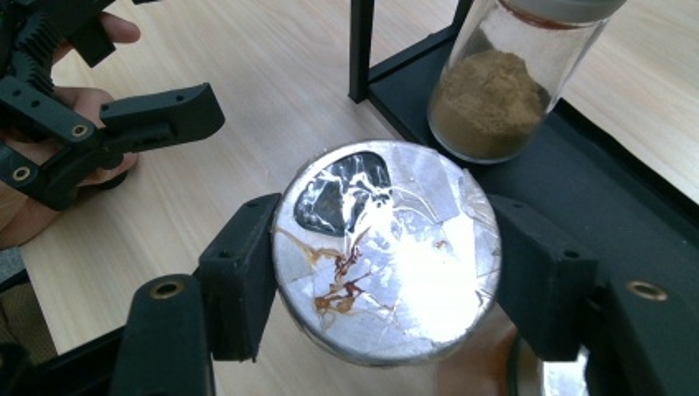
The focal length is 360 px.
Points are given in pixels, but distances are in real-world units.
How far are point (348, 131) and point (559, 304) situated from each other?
0.595 ft

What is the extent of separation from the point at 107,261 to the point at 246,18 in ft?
0.67

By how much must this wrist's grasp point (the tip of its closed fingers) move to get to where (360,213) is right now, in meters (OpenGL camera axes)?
(-0.006, 0.003, 0.032)

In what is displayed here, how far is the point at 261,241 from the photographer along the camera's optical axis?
0.261 feet

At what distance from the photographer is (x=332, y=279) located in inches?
3.00

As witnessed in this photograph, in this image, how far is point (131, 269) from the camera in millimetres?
196

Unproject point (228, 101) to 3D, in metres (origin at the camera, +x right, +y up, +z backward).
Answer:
(-0.083, 0.067, -0.247)

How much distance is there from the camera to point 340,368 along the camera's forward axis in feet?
0.58

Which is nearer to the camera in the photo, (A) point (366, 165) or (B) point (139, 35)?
(A) point (366, 165)

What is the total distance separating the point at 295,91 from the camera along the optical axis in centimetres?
24.9

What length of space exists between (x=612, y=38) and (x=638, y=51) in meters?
0.02

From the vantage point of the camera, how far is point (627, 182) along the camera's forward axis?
21.2 cm

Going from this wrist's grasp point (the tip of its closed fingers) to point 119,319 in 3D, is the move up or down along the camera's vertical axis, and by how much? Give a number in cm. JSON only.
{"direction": "down", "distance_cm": 5.6}

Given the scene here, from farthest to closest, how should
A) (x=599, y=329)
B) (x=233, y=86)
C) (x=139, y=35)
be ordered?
(x=233, y=86) → (x=139, y=35) → (x=599, y=329)

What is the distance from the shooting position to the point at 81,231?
8.10 inches

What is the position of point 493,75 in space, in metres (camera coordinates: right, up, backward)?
(0.066, 0.056, -0.162)

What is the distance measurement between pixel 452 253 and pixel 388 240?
1.4 centimetres

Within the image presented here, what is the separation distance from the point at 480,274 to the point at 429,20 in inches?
10.16

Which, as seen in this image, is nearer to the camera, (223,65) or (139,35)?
(139,35)

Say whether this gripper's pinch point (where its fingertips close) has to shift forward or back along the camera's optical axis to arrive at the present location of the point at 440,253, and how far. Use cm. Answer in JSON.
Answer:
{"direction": "back", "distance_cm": 3.4}

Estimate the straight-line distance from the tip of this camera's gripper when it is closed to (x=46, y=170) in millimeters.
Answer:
115

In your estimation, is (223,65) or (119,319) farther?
(223,65)

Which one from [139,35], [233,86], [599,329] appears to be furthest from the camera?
[233,86]

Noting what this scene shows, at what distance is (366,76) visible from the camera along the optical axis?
227 millimetres

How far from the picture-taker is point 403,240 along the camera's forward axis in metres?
0.08

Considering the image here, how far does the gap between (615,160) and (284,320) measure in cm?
21.7

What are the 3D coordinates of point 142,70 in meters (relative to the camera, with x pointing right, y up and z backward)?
(-0.150, 0.093, -0.260)
